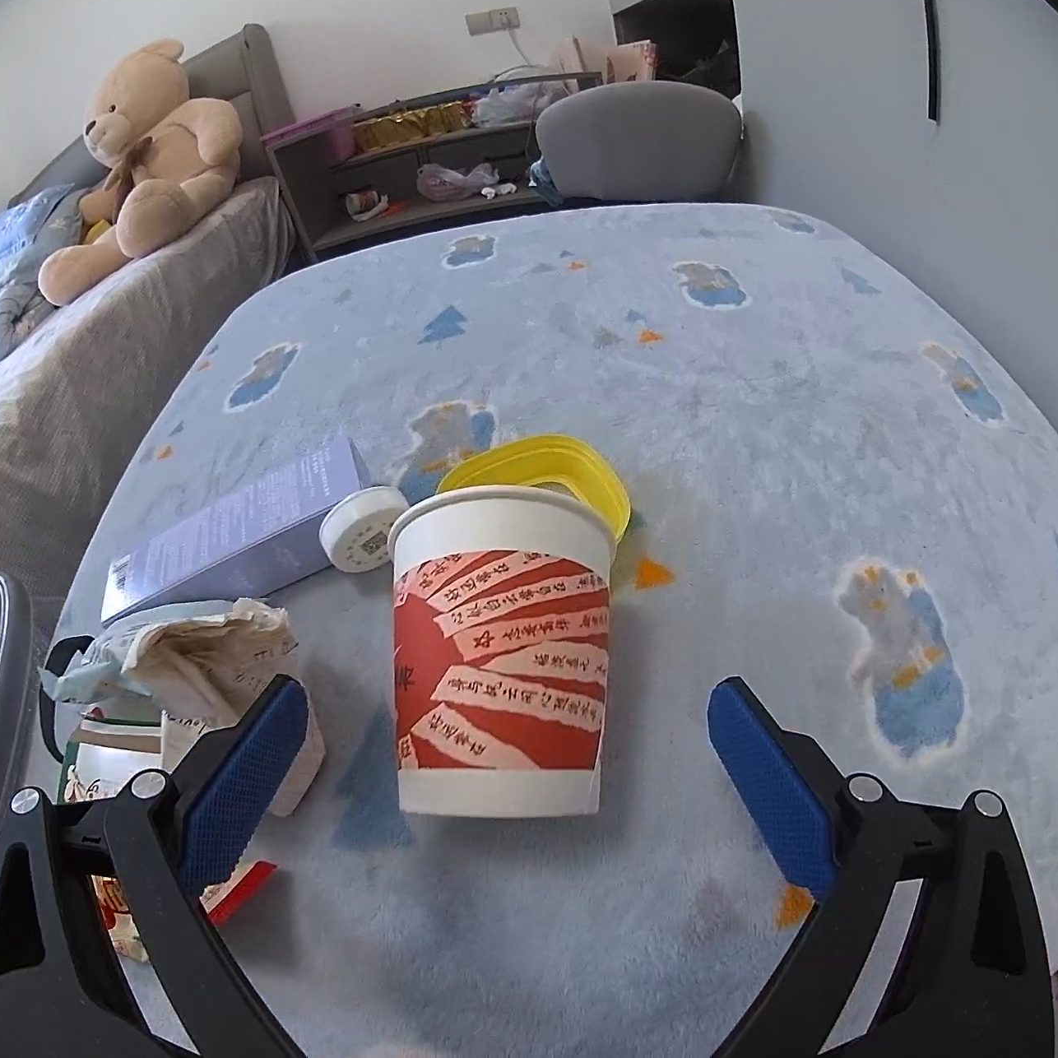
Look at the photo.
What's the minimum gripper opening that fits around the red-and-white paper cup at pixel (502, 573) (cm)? 5.6 centimeters.
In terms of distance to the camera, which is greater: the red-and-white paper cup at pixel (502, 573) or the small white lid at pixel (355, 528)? The small white lid.
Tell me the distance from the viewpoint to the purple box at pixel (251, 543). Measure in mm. 190 millimeters.
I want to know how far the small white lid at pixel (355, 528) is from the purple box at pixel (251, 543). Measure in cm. 5.0 centimeters.
